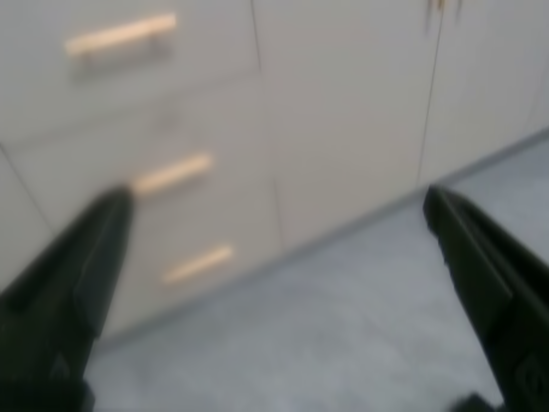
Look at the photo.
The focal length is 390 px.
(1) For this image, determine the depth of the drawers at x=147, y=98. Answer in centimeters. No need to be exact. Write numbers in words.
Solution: fifty-seven centimetres
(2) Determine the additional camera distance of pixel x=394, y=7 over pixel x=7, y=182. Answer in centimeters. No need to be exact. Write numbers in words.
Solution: nineteen centimetres
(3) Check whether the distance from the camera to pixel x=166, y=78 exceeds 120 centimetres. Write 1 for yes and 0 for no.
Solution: 0
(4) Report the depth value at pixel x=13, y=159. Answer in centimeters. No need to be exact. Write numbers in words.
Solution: fifty-two centimetres
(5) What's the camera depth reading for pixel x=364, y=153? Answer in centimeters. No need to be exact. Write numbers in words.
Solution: eighty-nine centimetres
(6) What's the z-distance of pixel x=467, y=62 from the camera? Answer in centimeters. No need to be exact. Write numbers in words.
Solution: eighty-nine centimetres
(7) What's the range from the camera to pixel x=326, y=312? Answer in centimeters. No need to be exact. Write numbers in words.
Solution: eighty-three centimetres
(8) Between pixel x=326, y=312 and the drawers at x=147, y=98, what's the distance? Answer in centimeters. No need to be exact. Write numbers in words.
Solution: fifty-five centimetres
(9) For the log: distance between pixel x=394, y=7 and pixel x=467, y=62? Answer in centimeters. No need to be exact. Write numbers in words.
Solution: twenty-eight centimetres
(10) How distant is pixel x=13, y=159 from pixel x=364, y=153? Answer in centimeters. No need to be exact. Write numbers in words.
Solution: sixty-seven centimetres
